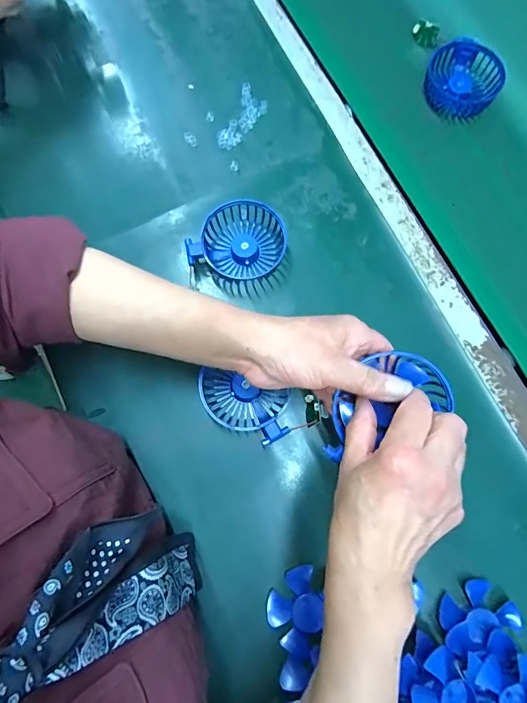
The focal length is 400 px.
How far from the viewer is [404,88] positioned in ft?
1.716

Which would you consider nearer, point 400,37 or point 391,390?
point 391,390

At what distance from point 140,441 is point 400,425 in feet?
0.902

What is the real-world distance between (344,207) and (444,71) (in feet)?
0.733

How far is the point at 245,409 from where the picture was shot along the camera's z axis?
0.409m

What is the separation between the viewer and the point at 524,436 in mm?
406

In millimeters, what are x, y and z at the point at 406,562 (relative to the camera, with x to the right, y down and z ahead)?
(89, 132, 249)

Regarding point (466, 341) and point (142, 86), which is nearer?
point (466, 341)

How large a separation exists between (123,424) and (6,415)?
162 millimetres

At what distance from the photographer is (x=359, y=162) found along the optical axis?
1.545 ft

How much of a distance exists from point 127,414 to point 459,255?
1.454ft

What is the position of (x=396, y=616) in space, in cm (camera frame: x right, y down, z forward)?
(8.3, 16.5, 24.9)

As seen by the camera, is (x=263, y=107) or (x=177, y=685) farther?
(x=263, y=107)

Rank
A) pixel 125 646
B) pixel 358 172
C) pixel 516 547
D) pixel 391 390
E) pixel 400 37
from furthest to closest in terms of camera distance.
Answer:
1. pixel 400 37
2. pixel 358 172
3. pixel 516 547
4. pixel 391 390
5. pixel 125 646

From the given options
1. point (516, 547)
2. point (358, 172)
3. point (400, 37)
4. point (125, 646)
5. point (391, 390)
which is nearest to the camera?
point (125, 646)

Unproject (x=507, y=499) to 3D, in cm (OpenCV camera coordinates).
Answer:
(24.1, 14.6, 39.3)

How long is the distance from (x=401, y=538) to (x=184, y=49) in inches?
23.13

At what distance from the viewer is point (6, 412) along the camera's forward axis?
262 millimetres

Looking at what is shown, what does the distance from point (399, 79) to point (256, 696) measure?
27.96 inches

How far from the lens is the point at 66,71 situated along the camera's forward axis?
49.9 centimetres

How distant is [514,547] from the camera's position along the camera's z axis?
0.386 meters

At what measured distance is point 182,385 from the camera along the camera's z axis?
0.427 metres

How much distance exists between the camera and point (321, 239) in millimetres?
449
